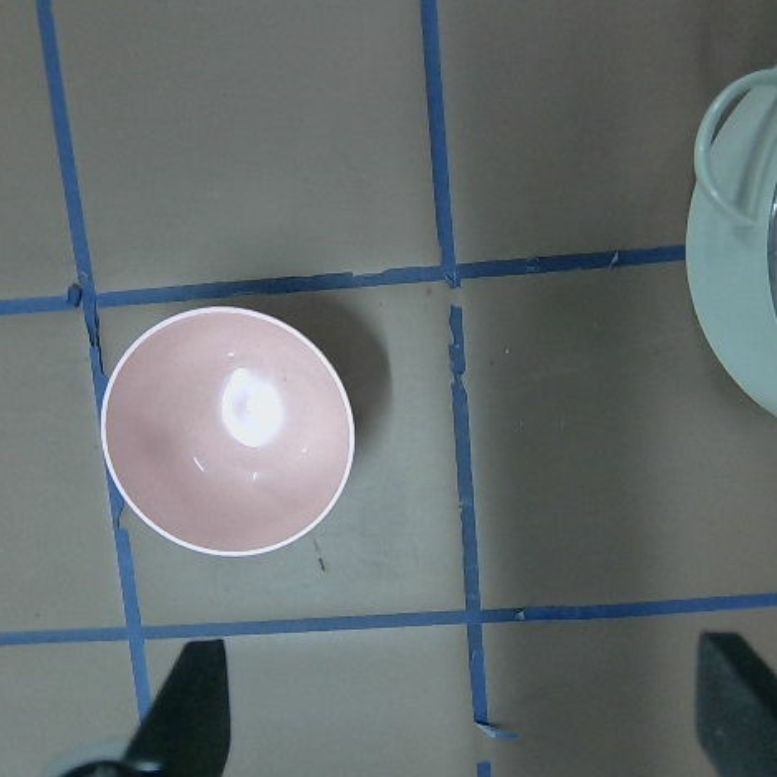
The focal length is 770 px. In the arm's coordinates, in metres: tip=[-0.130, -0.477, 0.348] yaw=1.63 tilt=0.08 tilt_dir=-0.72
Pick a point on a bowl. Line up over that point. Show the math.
Bowl: at (229, 433)
Spot straight below the gripper: (445, 383)
Gap right in the image ~ -0.144 m
Gap up in the image ~ -0.033 m
Image right, in the arm's axes = (cos(yaw), sin(yaw)) = (cos(1.63), sin(1.63)) = (-0.059, 0.998)
Image up, in the arm's axes = (-sin(yaw), cos(yaw)) = (-0.998, -0.059)
Move = gap right * image right + gap up * image up = -0.144 * (-0.059, 0.998) + (-0.033) * (-0.998, -0.059) = (0.041, -0.142) m
New position = tip + move = (-0.130, -0.477) + (0.041, -0.142) = (-0.089, -0.619) m
Distance to move = sqrt(0.041**2 + (-0.142)**2) = 0.148 m
Lined up already (within 0.02 m)? 0.148 >= 0.02, so no
